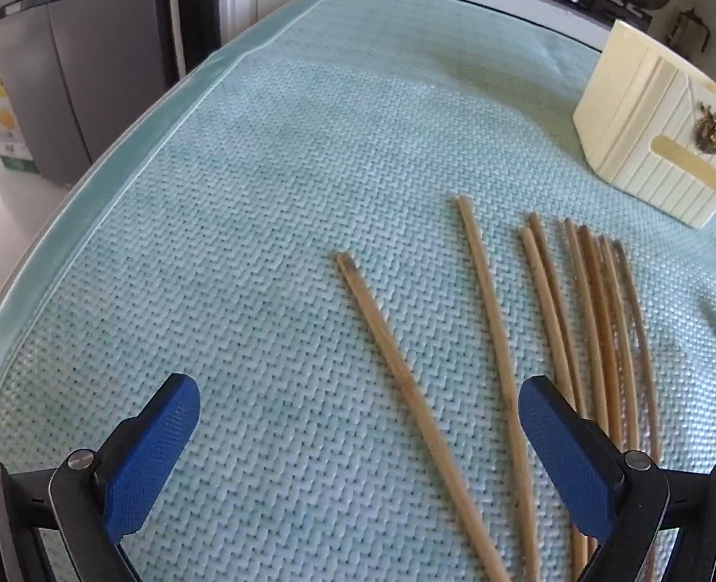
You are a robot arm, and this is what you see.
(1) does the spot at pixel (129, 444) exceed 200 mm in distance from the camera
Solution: no
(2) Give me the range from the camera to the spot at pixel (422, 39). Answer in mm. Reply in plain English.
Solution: Roughly 383 mm from the viewpoint.
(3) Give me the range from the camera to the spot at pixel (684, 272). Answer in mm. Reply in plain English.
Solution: About 224 mm from the camera.
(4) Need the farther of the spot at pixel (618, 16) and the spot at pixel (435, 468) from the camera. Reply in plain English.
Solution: The farther one is the spot at pixel (618, 16).
